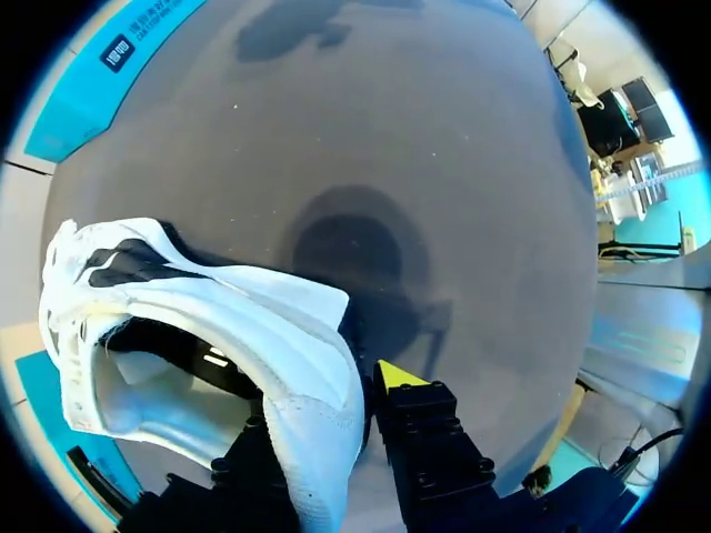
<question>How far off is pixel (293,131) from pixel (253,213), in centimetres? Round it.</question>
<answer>7 centimetres</answer>
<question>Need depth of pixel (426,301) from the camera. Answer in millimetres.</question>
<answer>154 millimetres</answer>
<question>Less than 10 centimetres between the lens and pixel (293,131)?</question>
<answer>nope</answer>
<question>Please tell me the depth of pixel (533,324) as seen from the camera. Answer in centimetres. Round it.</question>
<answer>16 centimetres</answer>
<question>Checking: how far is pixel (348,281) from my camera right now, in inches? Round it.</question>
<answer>6 inches</answer>
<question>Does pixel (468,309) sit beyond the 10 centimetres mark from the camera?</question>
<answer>yep</answer>
